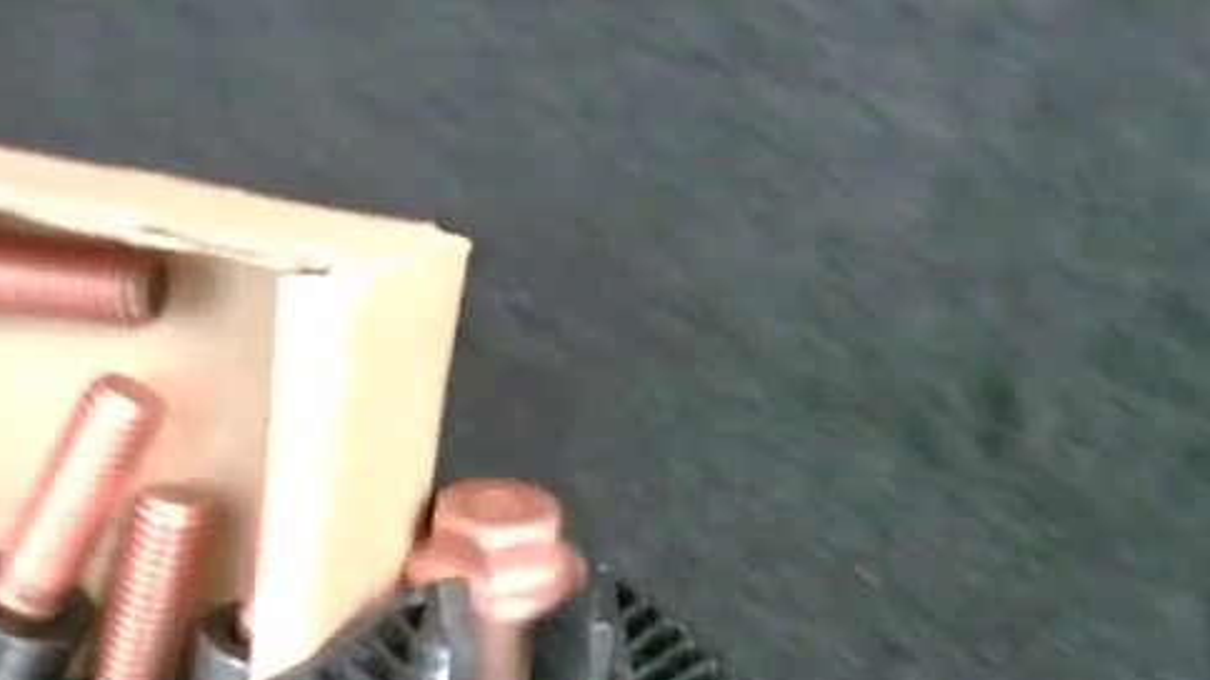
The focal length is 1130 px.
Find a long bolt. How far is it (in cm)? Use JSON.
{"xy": [143, 613], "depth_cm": 14.6}
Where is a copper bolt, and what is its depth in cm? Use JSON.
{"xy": [103, 438], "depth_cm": 13.9}
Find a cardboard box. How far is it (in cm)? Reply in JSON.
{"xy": [298, 351], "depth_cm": 11.0}
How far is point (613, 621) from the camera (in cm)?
12.1
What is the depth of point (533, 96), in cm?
13.5
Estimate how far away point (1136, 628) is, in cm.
14.4
